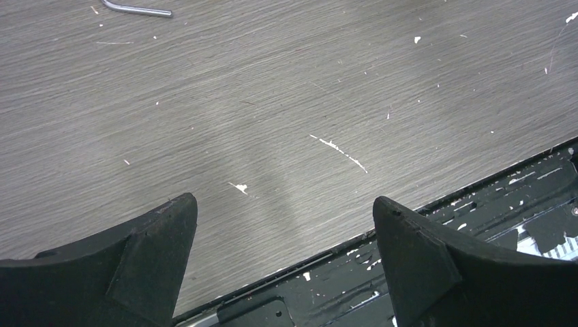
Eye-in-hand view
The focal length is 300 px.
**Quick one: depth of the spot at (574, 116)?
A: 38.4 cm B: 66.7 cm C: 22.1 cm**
A

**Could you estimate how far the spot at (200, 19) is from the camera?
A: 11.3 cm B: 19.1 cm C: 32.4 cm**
C

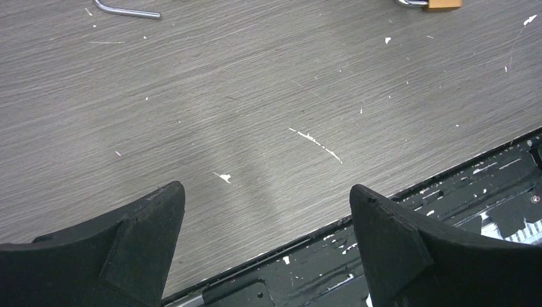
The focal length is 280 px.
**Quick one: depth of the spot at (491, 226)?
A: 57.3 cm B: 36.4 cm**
B

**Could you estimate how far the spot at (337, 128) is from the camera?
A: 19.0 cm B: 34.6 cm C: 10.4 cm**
B

